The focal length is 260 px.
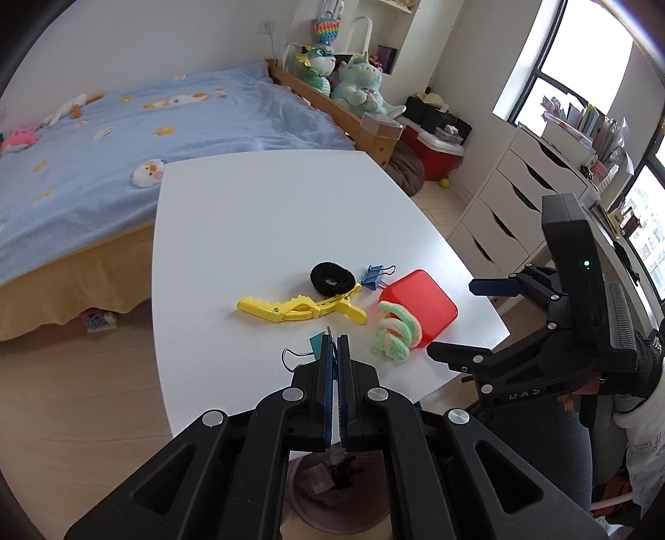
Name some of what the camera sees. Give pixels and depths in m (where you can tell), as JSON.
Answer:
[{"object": "bin", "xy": [332, 489], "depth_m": 0.446}, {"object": "teal binder clip", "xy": [317, 343]}]

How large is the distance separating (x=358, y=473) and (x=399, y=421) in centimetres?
59.0

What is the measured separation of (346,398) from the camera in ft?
0.258

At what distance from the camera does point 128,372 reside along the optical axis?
19.66 inches

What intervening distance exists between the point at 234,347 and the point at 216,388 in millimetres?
34

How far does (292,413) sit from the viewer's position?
2.86 inches

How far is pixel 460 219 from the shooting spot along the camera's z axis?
99.7 cm

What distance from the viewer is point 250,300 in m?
0.190

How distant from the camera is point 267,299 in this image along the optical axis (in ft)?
0.681

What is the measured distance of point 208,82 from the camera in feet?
2.653

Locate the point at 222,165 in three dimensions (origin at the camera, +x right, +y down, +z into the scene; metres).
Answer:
(-0.160, -0.163, 0.308)

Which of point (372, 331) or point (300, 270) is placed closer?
point (372, 331)

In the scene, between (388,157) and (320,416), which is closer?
(320,416)

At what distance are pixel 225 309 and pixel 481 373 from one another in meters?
0.193

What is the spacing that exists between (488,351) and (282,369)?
14.6 centimetres

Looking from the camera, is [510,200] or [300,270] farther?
[510,200]

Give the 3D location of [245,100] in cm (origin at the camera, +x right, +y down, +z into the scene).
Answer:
(-32.9, -66.4, 72.4)

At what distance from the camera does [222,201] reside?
265 millimetres
